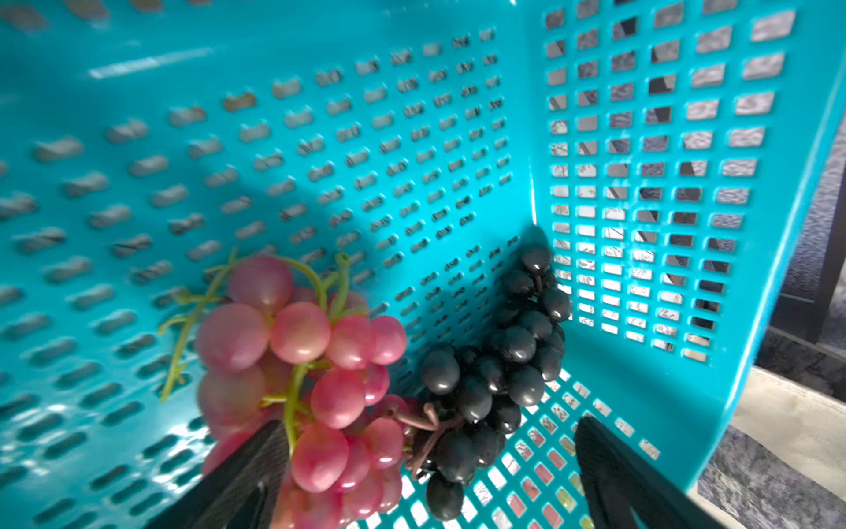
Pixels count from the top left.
To aim at the teal basket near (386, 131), where should the TCP go, across and up or down, in cm?

1.7 cm to the left, then 7.8 cm up

Tell me the along-axis distance from the gripper's tips to the teal basket. Use cm.

6.9 cm

